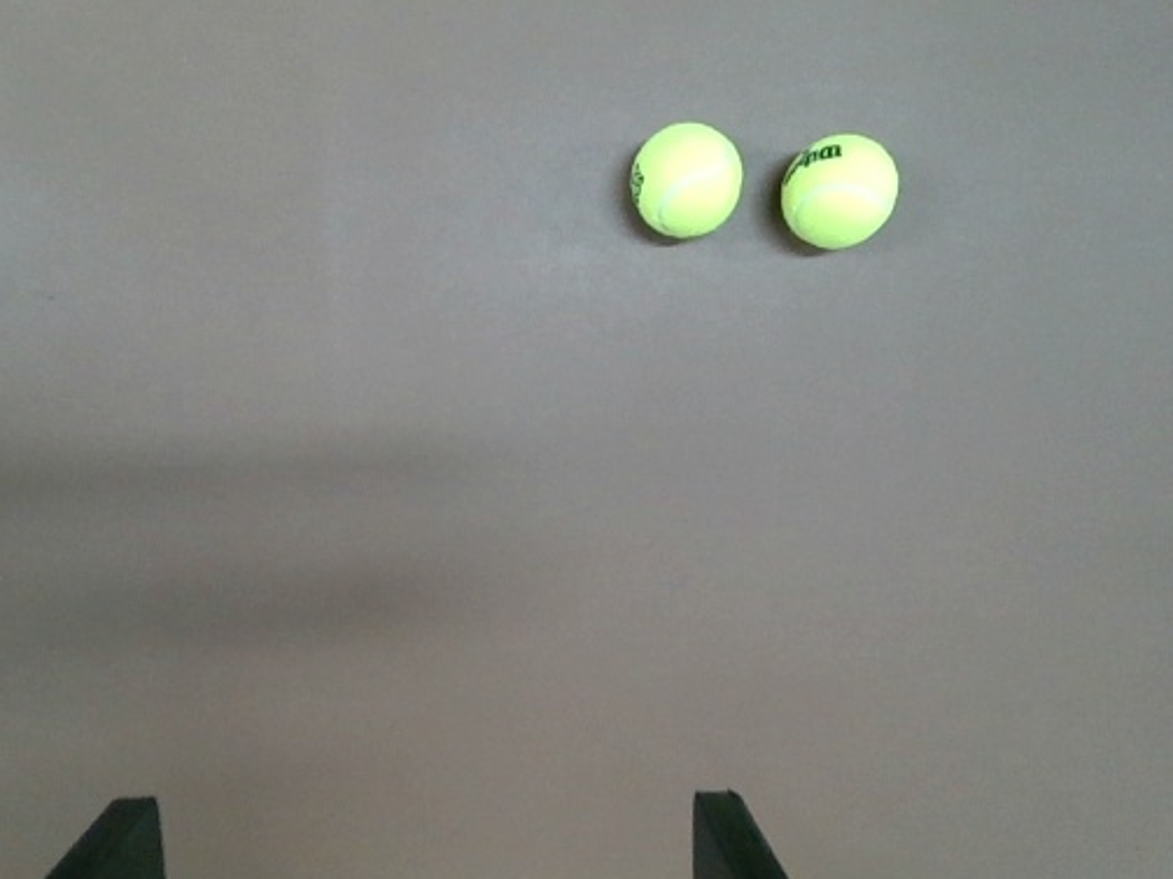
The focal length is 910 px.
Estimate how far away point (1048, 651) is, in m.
0.65
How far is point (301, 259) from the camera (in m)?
0.60
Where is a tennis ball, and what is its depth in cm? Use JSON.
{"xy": [686, 164], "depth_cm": 53.0}
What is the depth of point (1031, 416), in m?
0.61
